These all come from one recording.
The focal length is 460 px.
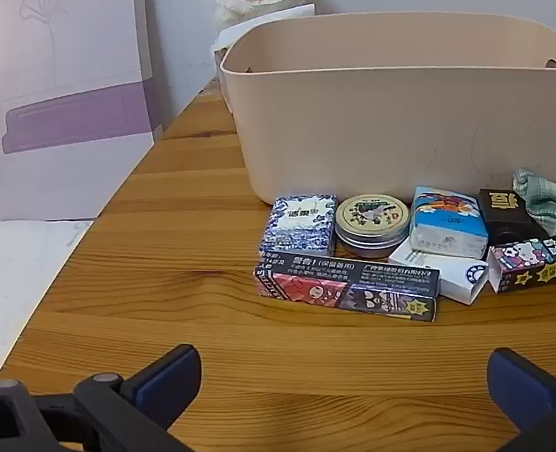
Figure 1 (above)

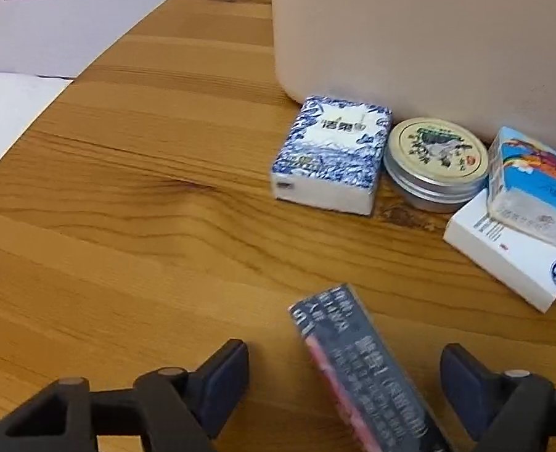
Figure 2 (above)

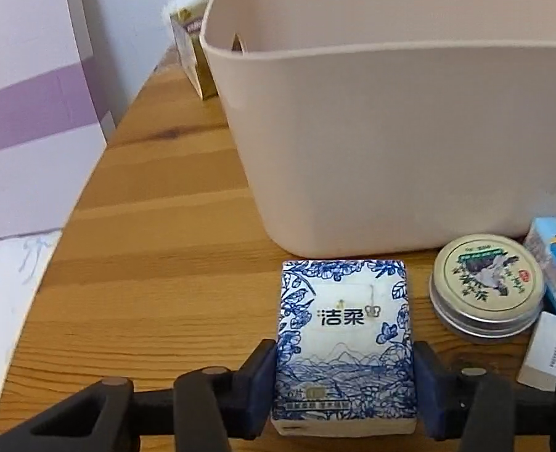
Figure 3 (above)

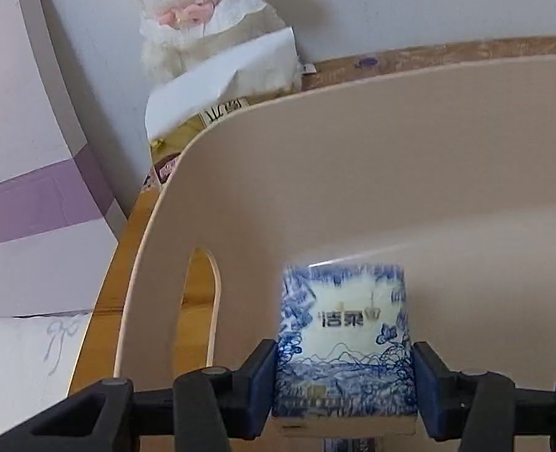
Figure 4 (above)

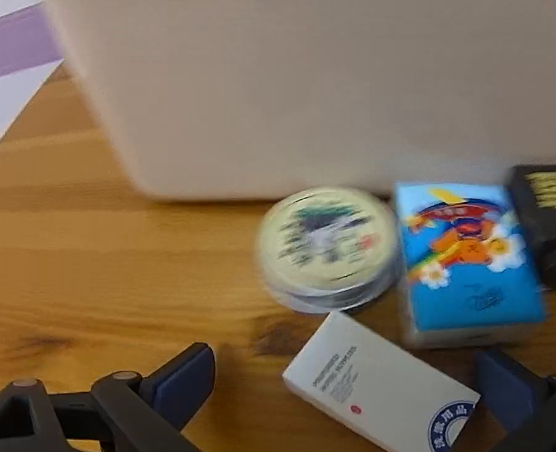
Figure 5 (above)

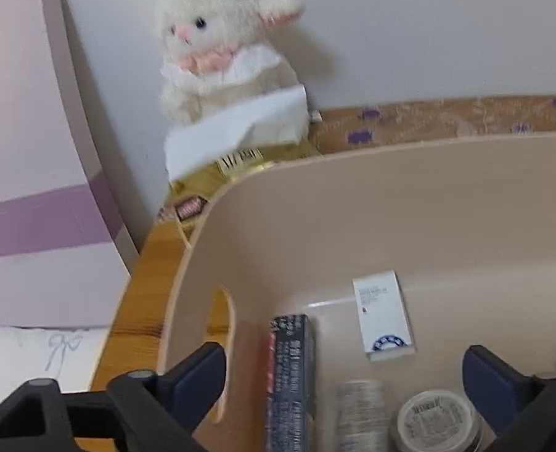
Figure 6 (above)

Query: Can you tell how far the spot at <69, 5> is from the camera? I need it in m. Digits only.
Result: 0.511
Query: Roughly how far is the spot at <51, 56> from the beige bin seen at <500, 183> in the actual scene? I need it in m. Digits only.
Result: 0.513
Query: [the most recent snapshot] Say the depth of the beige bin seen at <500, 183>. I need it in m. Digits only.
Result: 0.265
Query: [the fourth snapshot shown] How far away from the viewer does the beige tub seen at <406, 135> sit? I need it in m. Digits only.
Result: 0.236
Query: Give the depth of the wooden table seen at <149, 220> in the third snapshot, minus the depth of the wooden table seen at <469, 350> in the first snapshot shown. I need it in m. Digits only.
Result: 0.056
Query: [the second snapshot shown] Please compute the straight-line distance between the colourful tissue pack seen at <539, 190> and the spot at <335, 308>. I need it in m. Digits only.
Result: 0.103
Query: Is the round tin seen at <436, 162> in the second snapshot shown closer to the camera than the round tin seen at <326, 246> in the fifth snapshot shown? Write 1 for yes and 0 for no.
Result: 0
